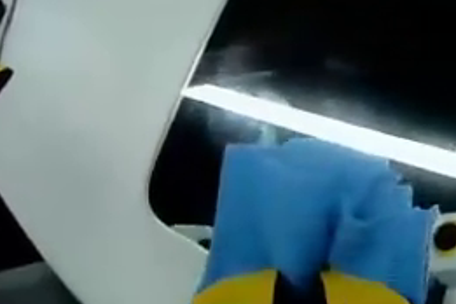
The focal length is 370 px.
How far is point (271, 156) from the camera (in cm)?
12.8
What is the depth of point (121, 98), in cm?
22.1
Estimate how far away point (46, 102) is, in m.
0.268
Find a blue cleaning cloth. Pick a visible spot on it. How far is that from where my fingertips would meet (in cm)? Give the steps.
Where the fingertips would meet: at (312, 257), depth ≈ 12.8 cm
Blue cleaning cloth: at (308, 205), depth ≈ 11.1 cm
Forward = object depth − fingertip depth = 11.1 − 12.8 = -1.7 cm
Right of the fingertips ≈ -0.3 cm
Down from the fingertips ≈ -2.5 cm
Straight-line distance = √(forward² + right² + down²) = √((-1.7)² + (-0.3)² + (-2.5)²) = 3.0 cm
